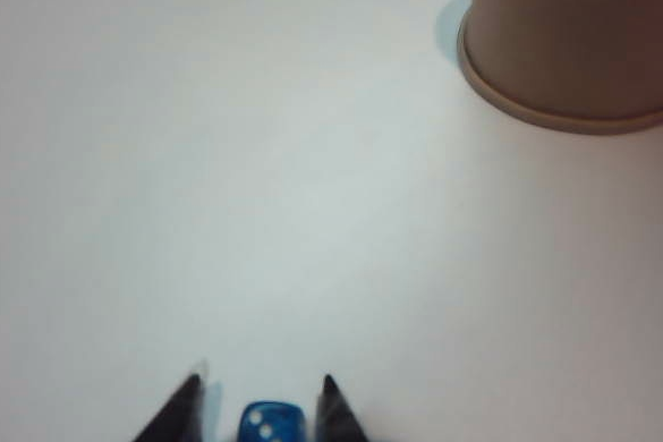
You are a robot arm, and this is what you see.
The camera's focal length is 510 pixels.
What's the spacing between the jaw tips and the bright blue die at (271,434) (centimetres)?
1.3
